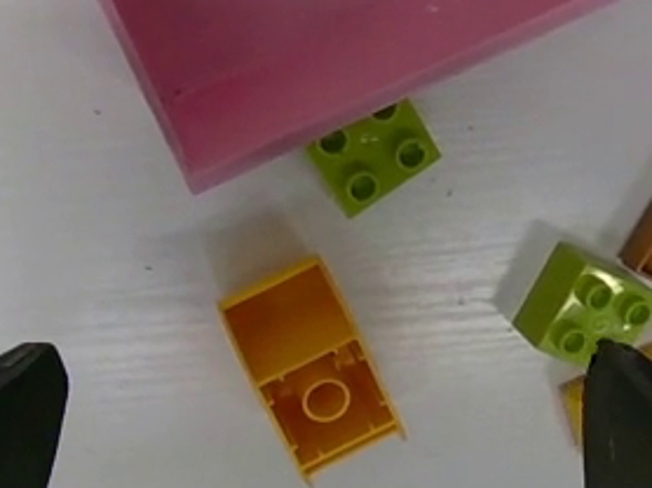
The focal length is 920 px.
What would you say the width of the orange-yellow lego near (289,327) is? In m, please.

0.031 m

What is the longest measurement of the orange-yellow lego near (289,327)? In m, please.

0.053 m

What's the straight distance from the orange-yellow lego near (289,327) over to the lime green lego near (367,158)? In m, please.

0.050 m

